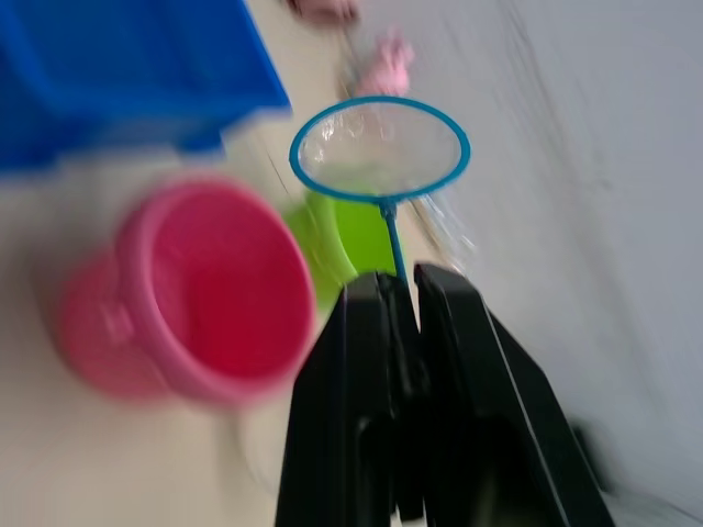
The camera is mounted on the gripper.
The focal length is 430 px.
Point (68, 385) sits 221 mm from the camera.
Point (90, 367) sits 218 mm from the camera.
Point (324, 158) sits 189 mm from the camera.
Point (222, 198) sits 235 mm from the camera.
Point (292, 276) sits 260 mm from the camera.
